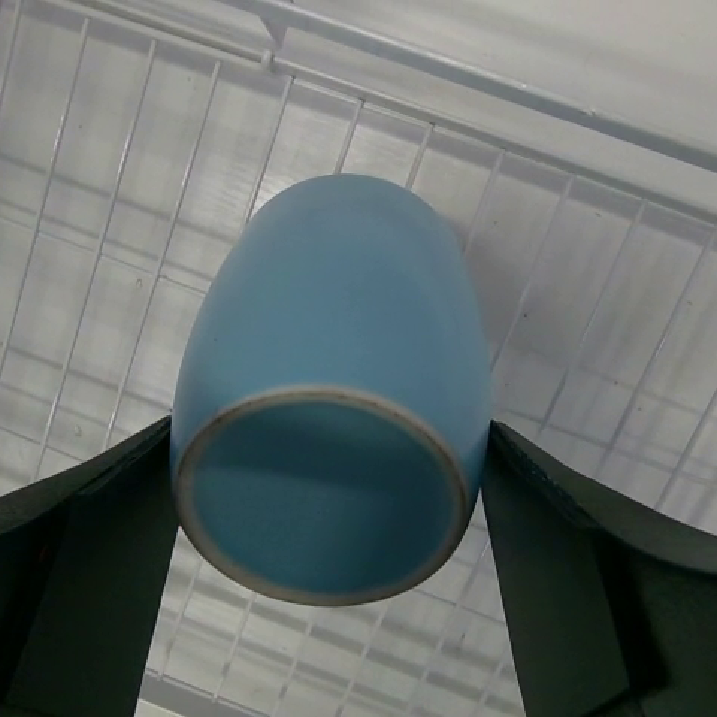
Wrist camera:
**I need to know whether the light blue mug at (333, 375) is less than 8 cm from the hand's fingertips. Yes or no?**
yes

